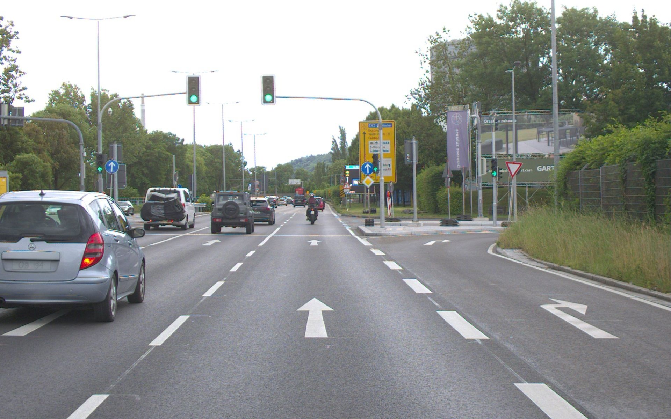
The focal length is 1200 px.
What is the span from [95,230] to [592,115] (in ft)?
211

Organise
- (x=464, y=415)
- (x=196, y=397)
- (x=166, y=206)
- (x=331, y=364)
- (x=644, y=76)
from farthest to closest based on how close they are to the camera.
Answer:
(x=644, y=76), (x=166, y=206), (x=331, y=364), (x=196, y=397), (x=464, y=415)

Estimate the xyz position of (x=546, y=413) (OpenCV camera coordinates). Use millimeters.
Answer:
(1518, 1477, 8533)

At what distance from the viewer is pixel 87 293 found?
1318 cm

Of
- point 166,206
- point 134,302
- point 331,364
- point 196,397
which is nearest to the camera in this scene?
point 196,397

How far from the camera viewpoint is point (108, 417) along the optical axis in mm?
8338

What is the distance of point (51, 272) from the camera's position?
13.1m

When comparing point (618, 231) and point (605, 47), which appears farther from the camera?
point (605, 47)

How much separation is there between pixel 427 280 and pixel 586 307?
557 cm

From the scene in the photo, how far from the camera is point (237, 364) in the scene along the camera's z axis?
10.8 metres

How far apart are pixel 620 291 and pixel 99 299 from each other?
9525 mm

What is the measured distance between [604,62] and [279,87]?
33.8m

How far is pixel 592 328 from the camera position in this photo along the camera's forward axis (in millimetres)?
14100

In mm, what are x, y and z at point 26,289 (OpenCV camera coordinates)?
(-3368, 919, 13124)

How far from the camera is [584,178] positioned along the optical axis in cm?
3651

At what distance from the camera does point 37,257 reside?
13192mm

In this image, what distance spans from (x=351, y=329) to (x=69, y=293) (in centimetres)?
323

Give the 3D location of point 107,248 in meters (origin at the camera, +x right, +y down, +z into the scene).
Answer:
(-2.56, 0.48, 13.57)

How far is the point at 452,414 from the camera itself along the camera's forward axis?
27.8ft

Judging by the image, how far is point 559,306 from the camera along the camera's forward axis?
55.1 feet

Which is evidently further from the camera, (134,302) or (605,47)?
(605,47)

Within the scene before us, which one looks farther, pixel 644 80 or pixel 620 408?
pixel 644 80

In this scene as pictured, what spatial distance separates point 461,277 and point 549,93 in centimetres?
5739
